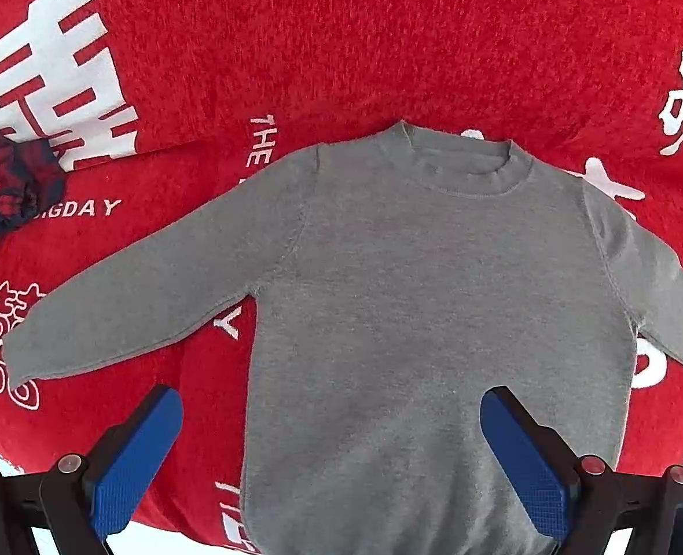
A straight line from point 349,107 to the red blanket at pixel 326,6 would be 12.5 centimeters long.
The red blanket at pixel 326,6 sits 26.1 centimeters from the camera.
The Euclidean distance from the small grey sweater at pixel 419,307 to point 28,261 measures 53.3 centimeters.
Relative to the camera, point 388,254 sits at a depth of 35.5 centimeters.
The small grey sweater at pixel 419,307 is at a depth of 33.7 centimeters.
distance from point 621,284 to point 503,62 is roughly 28.2 centimeters
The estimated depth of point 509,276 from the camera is 34.0 centimeters.
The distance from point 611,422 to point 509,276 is 21.1 centimeters.
